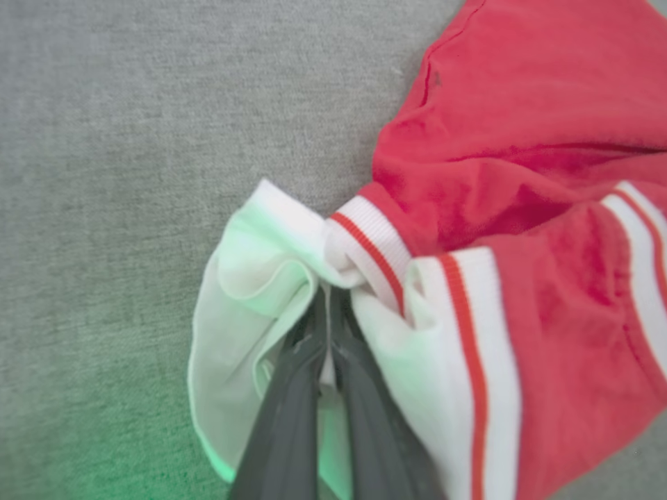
Prompt: How far are pixel [641, 62] and pixel [6, 382] from each other (inches)? Tell me briefly.
Response: The real-world distance between pixel [641, 62] and pixel [6, 382] is approximately 13.3 in.

Prompt: Give the depth of pixel [6, 382] relative to the camera. [inches] Tell me briefly.
Response: From where the picture was taken, pixel [6, 382] is about 3.5 in away.

Prompt: How far does pixel [286, 146] sit from pixel [528, 71] (inches)? Tell me briefly.
Response: Measured point to point, pixel [528, 71] and pixel [286, 146] are 5.3 in apart.

